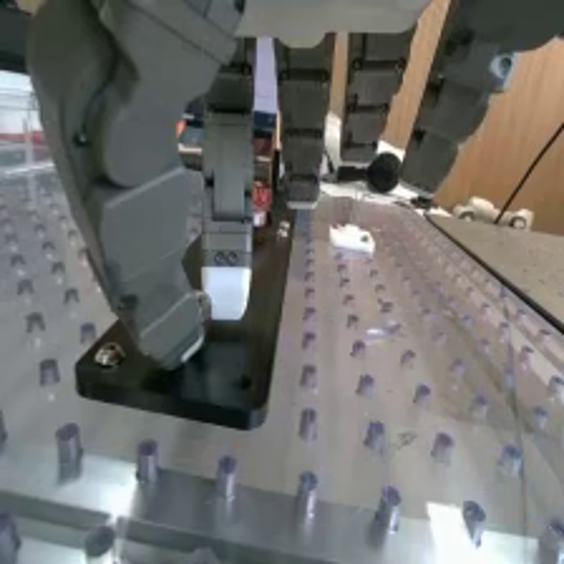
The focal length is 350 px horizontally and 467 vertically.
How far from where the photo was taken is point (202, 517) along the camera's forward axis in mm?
92

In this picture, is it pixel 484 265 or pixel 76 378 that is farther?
pixel 484 265

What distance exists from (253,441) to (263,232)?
18.4 centimetres

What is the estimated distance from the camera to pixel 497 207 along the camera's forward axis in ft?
8.917

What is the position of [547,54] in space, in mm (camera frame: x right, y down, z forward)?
(1883, -1230, 2465)

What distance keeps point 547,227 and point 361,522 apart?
135.41 inches

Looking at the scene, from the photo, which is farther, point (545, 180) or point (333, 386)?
point (545, 180)

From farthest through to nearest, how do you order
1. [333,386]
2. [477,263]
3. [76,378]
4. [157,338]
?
[477,263] → [333,386] → [76,378] → [157,338]

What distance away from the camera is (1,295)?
16.7 cm

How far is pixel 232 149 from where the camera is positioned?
0.131 m

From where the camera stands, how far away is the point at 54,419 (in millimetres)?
112

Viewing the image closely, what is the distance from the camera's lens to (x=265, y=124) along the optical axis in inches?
44.53

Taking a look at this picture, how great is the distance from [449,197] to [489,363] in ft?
9.147

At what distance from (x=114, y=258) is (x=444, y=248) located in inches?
13.89

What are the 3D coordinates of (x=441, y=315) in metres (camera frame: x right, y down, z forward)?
(0.099, 0.017, 0.218)

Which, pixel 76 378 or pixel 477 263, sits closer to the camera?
pixel 76 378

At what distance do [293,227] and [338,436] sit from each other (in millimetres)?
199

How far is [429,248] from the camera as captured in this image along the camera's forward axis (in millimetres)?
352

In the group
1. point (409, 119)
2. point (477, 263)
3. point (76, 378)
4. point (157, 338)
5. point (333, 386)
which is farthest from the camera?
point (409, 119)

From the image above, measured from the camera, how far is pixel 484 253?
1.223 feet

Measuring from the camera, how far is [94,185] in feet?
0.219

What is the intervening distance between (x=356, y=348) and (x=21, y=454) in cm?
13.2

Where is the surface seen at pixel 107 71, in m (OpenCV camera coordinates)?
(-0.032, -0.028, 0.062)
